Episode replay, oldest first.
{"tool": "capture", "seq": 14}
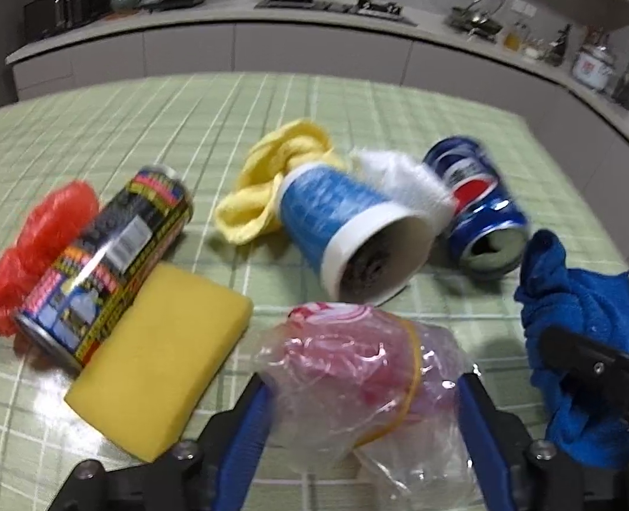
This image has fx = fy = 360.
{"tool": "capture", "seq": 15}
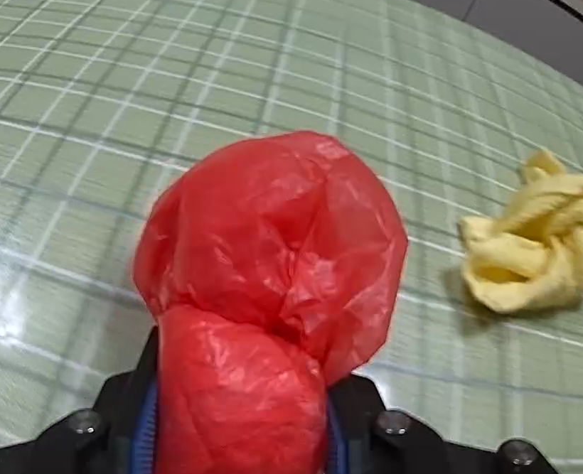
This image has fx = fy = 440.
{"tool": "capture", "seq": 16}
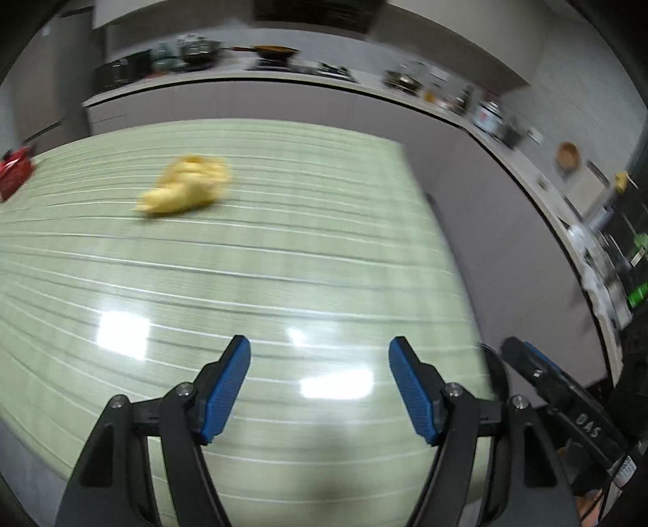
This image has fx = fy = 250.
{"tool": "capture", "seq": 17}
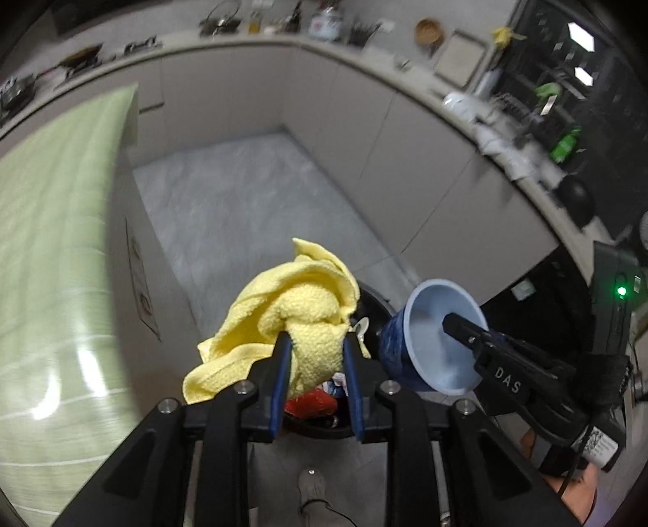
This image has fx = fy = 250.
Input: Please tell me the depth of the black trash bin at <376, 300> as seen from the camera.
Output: Around 40.7 cm
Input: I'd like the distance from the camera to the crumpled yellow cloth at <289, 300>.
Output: Around 12.1 cm
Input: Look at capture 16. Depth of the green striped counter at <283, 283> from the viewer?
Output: Around 25.9 cm
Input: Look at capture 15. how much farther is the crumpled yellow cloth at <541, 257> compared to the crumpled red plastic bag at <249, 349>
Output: Around 11.2 cm
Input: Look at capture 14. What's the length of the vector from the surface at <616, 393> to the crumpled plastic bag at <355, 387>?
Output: Around 8.6 cm
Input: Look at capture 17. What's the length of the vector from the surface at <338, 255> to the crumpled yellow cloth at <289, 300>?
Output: Around 119.0 cm
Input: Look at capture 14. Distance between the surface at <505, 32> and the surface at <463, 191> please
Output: Around 220.1 cm
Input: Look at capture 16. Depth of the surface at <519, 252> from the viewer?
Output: Around 100.4 cm
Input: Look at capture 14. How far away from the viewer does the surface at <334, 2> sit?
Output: Around 157.8 cm
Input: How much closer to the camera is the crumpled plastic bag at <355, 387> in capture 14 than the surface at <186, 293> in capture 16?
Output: 12.2 cm
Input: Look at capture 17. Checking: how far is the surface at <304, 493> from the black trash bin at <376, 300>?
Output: Around 87.0 cm
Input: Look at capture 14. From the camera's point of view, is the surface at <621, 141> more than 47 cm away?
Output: Yes
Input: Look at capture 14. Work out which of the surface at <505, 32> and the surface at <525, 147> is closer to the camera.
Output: The surface at <525, 147>
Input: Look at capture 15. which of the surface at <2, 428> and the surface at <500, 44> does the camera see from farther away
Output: The surface at <500, 44>
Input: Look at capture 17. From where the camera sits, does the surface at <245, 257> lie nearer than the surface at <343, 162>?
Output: Yes
